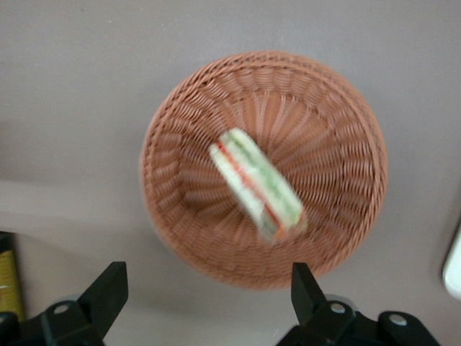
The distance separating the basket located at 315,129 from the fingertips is 251 mm.
